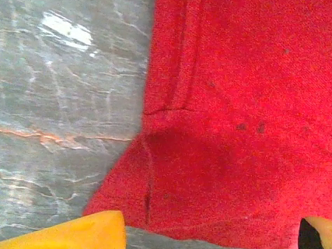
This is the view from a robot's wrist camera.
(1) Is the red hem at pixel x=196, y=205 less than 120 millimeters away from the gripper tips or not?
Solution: Yes
